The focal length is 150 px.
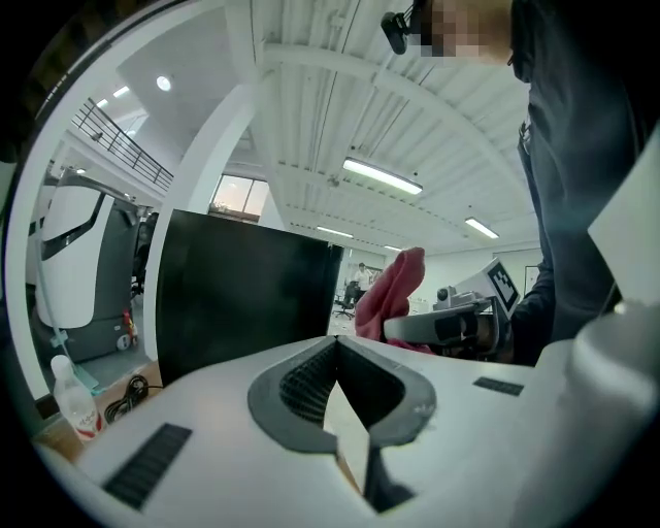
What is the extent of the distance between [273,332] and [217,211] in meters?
7.948

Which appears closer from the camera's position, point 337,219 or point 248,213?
point 337,219

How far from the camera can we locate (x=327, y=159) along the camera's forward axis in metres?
2.297

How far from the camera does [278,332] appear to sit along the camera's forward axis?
1.024ft

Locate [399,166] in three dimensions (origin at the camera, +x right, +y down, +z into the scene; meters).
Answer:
(1.023, -1.458, 2.102)

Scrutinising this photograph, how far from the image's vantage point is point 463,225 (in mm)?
3233

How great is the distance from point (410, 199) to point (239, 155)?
22.555ft

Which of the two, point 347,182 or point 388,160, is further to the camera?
point 347,182

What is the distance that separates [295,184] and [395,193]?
6.931ft

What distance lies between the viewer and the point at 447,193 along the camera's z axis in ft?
7.688

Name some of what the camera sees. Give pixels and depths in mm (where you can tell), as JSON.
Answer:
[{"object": "fridge", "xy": [248, 298], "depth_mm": 293}, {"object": "cloth", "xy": [393, 293]}]

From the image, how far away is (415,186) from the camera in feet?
6.467

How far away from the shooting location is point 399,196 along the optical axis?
289.8cm

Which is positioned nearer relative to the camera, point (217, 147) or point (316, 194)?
point (217, 147)

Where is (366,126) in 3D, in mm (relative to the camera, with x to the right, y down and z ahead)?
(402, -1643, 1537)

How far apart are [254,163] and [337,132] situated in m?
5.526

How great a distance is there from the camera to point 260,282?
0.297m

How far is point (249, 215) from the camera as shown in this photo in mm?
6237
